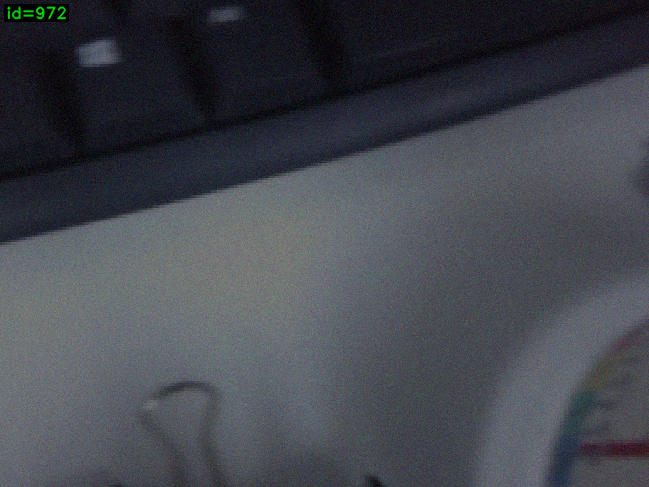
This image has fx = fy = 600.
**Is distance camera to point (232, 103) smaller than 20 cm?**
yes

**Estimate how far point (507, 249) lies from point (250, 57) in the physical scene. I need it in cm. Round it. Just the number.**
7

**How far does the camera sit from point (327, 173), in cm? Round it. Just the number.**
13

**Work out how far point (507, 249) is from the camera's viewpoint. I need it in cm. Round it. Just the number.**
13

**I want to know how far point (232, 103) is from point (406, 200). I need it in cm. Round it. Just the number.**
4

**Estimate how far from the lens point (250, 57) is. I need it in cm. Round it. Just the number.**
11

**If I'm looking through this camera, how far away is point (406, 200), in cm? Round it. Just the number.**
13

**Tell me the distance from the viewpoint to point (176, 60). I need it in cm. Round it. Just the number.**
11

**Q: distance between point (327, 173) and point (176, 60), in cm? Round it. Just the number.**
4

